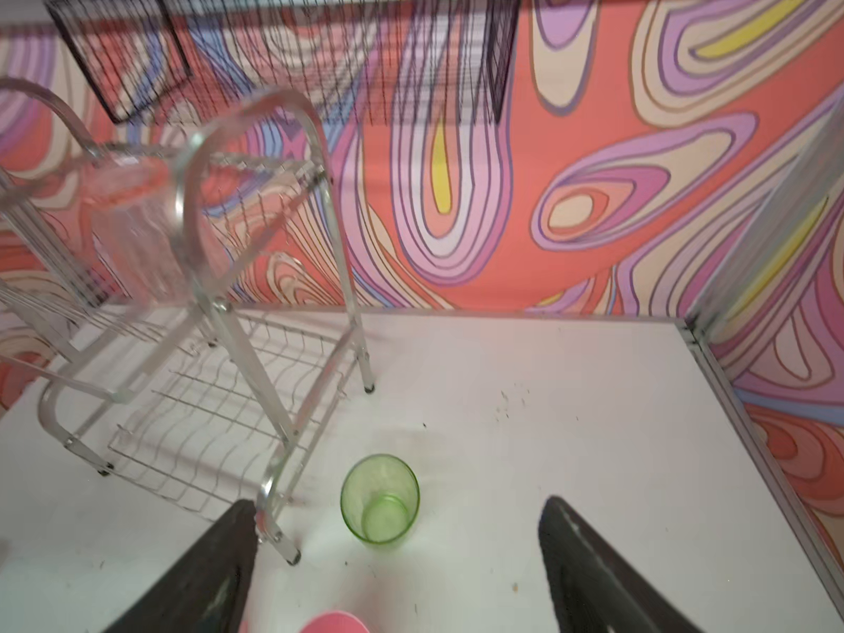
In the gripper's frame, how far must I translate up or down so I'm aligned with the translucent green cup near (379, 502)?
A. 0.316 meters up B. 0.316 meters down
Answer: B
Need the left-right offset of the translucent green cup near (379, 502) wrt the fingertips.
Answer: 0.013 meters left
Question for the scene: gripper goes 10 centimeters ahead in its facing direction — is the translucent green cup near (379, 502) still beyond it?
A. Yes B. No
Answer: A
